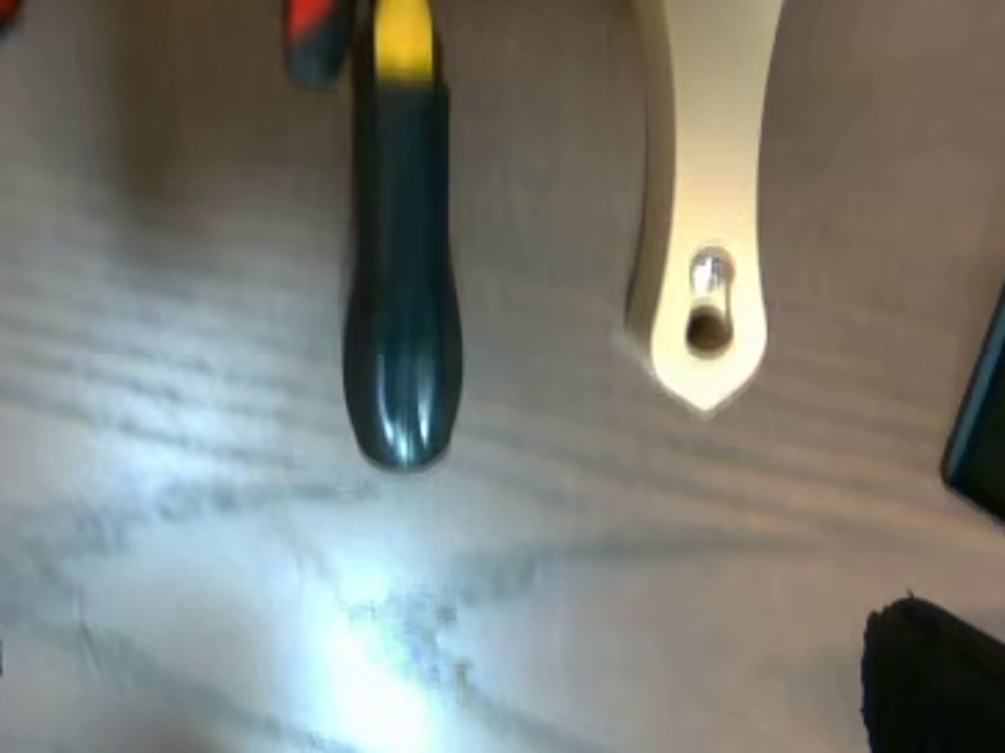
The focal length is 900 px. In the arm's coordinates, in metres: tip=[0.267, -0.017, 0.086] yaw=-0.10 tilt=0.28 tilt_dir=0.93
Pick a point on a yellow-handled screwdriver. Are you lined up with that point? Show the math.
Yellow-handled screwdriver: pixel (405, 325)
Where the gripper would land: (369, 409)
Gap right in the picture ~ 0.006 m
Gap up in the picture ~ 0.016 m
Picture right, in the arm's axes = (cos(yaw), sin(yaw)) = (cos(-0.10), sin(-0.10)) = (0.995, -0.100)
Picture up, in the arm's axes = (-sin(yaw), cos(yaw)) = (0.100, 0.995)
Move = gap right * picture right + gap up * picture up = 0.006 * (0.995, -0.100) + 0.016 * (0.100, 0.995) = (0.008, 0.015) m
New position = tip + move = (0.267, -0.017) + (0.008, 0.015) = (0.275, -0.002) m
Length of the move = sqrt(0.008**2 + 0.015**2) = 0.017 m
Lined up (within 0.02 m)? 0.017 < 0.02, so yes
